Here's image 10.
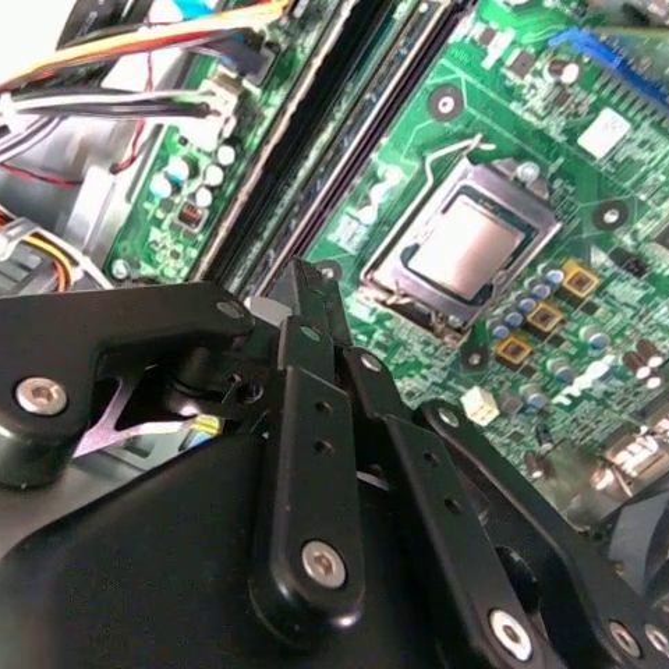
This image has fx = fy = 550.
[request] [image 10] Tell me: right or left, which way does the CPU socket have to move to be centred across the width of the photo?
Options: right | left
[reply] left
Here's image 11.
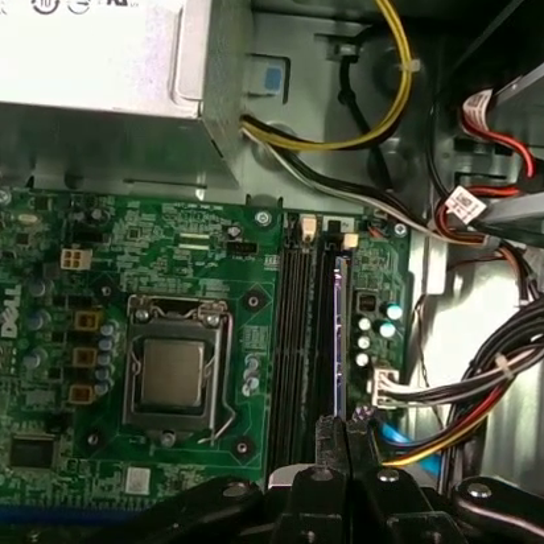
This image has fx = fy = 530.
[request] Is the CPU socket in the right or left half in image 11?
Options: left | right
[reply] left
